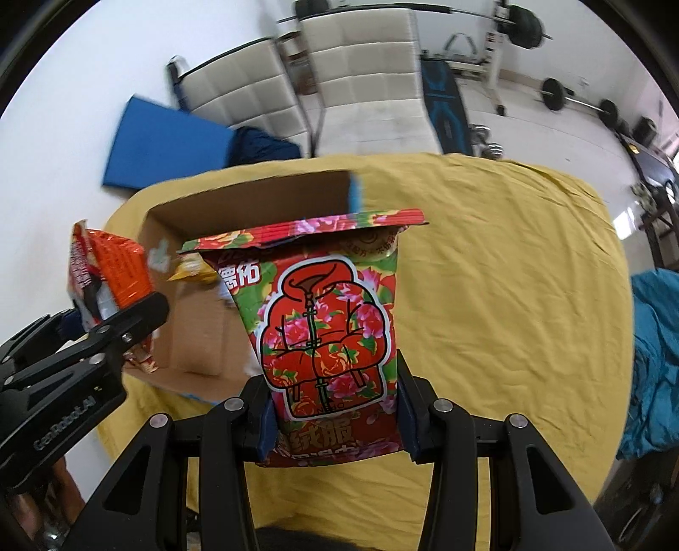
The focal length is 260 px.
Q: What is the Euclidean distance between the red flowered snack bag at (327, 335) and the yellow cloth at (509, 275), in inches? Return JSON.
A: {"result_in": 12.7}
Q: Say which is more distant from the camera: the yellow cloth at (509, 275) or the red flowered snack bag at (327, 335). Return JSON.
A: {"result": "yellow cloth"}
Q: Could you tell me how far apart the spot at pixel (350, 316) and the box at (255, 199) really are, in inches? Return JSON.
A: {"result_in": 9.9}
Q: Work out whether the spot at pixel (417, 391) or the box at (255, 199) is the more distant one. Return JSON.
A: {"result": "box at (255, 199)"}
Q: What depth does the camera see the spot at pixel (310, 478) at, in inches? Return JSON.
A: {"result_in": 11.1}
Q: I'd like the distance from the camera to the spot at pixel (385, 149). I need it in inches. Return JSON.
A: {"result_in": 29.4}
